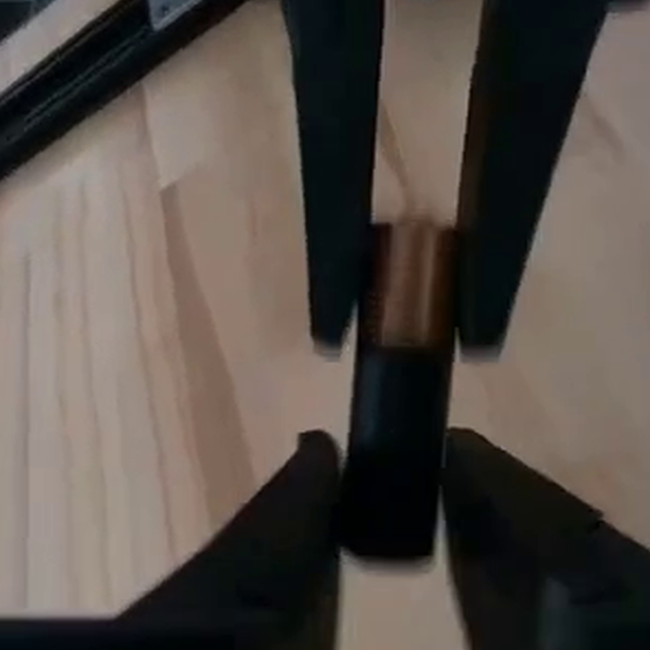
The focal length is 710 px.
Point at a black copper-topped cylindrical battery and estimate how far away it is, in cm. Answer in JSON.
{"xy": [400, 400], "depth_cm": 9.7}
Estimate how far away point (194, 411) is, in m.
0.356
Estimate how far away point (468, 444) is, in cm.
9.7
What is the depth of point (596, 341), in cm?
26.8
